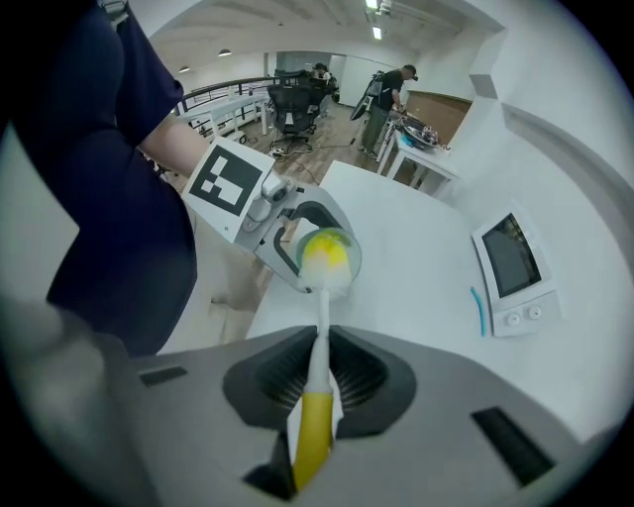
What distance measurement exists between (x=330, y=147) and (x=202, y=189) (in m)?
2.689

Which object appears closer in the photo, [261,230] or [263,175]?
[263,175]

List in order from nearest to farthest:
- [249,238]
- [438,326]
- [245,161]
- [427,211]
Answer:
[245,161]
[249,238]
[438,326]
[427,211]

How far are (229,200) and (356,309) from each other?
304 mm

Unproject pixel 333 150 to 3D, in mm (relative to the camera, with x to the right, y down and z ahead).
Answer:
(187, -1644, 2146)

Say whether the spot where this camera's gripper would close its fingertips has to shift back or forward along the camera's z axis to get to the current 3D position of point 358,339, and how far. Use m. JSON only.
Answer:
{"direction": "back", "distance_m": 0.024}

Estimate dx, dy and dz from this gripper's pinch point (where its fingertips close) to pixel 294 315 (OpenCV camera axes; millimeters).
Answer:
(-49, 78, 185)

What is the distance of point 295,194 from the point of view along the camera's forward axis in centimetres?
17.3

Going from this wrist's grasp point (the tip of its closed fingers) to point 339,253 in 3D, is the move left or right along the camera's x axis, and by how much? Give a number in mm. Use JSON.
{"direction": "right", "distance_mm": 27}

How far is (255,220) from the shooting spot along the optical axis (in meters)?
0.150

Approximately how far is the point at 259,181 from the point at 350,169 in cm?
55.4

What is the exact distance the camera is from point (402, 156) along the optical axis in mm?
918

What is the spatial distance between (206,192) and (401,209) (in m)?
0.561

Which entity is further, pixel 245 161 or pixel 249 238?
pixel 249 238

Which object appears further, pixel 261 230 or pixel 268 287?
pixel 268 287

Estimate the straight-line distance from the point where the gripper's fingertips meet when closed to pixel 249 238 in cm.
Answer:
11.5

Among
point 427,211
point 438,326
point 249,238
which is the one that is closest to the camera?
point 249,238

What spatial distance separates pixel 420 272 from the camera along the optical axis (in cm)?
37.8

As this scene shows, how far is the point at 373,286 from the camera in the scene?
1.125ft

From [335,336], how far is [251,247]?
0.425 feet

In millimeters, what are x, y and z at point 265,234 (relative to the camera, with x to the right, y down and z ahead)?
(-66, -21, 169)

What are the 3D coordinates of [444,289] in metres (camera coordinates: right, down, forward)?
(0.358, 0.112, 0.360)

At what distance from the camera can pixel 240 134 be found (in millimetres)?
2116

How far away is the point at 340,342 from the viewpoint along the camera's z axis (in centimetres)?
9.0

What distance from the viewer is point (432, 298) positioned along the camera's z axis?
13.48 inches

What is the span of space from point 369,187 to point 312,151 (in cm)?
205.4

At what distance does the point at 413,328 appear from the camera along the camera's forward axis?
0.300 m
